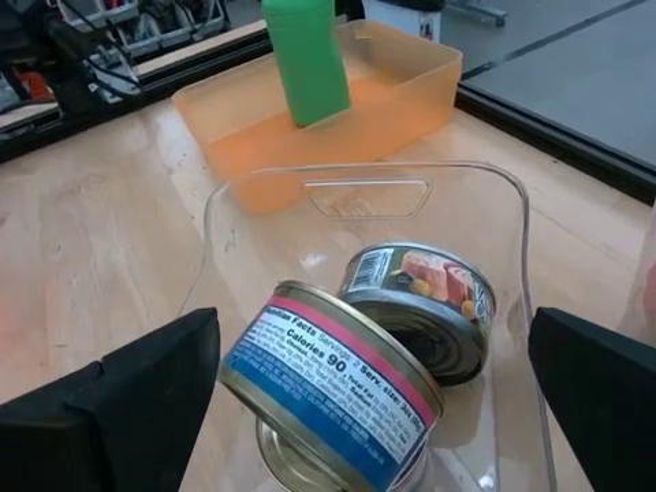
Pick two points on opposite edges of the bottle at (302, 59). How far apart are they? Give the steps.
Actual size ≈ 6.4 cm
Endpoints: (278, 64), (339, 54)
Size in the image = √((339 - 278)² + (64 - 54)²) = 62 px
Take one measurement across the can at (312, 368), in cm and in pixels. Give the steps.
Actual size ≈ 7.3 cm
Endpoints: (254, 320), (415, 452)
Size in the image = √((415 - 254)² + (452 - 320)²) = 208 px
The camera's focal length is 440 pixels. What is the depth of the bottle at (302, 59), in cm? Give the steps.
Distance = focal length × actual size / size in the image = 440 × 6.4 / 62 = 45.4 cm
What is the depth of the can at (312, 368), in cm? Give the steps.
Distance = focal length × actual size / size in the image = 440 × 7.3 / 208 = 15.4 cm
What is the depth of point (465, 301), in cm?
20.8
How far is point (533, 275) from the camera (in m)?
0.304
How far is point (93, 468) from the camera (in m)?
0.059
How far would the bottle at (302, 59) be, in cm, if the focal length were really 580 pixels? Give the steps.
Distance = focal length × actual size / size in the image = 580 × 6.4 / 62 = 59.9 cm
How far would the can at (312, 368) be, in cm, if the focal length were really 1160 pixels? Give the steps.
Distance = focal length × actual size / size in the image = 1160 × 7.3 / 208 = 40.7 cm
